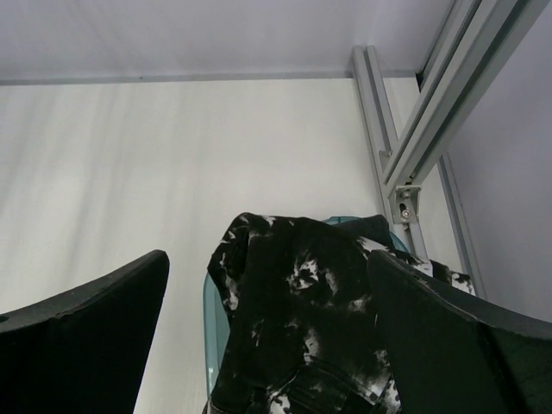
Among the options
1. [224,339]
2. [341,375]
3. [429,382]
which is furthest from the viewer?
[224,339]

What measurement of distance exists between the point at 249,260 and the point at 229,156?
12.32 inches

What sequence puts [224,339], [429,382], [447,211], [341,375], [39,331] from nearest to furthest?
1. [39,331]
2. [429,382]
3. [341,375]
4. [224,339]
5. [447,211]

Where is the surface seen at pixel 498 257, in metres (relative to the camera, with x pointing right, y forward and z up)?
(0.303, 0.455, -0.065)

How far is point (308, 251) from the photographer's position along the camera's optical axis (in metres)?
0.32

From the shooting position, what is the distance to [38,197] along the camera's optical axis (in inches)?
21.49

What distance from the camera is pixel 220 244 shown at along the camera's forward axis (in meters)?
0.35

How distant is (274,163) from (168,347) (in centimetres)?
31.7

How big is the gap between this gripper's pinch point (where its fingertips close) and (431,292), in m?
0.07

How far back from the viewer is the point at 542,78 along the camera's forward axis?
375 mm

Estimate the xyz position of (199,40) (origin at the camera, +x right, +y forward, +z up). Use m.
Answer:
(-0.138, 0.609, 0.306)

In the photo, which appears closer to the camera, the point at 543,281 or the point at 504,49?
the point at 504,49

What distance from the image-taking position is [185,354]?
0.44 metres

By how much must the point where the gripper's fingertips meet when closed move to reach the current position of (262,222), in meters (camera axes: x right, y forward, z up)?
(-0.008, 0.160, 0.008)

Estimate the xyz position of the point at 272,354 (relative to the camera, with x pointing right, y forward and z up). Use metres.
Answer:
(-0.003, 0.291, -0.125)

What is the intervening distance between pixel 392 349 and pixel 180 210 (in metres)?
0.45

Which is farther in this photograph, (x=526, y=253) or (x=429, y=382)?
(x=526, y=253)

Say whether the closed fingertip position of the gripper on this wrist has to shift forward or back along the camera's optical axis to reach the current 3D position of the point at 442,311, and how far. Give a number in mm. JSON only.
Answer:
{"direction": "back", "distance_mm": 63}

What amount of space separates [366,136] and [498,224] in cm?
23.8

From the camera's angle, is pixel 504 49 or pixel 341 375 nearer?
pixel 504 49

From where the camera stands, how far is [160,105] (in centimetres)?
62.4

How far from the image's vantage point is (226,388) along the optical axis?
275 mm

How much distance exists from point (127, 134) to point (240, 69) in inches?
9.87

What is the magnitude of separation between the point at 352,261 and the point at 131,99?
0.53 m

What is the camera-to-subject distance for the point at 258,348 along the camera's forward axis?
28.7 centimetres

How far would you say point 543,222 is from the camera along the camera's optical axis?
0.38 metres

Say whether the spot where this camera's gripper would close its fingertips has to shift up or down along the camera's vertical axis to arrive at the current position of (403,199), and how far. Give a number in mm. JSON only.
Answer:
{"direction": "up", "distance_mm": 34}
